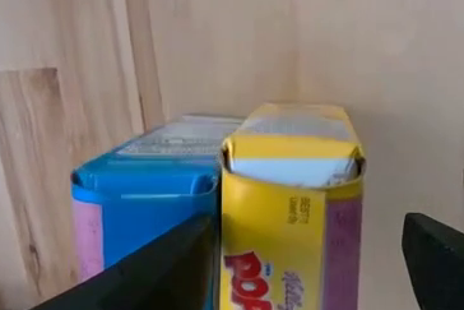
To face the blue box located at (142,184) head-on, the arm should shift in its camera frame up.
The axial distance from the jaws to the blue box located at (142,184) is 9 mm.
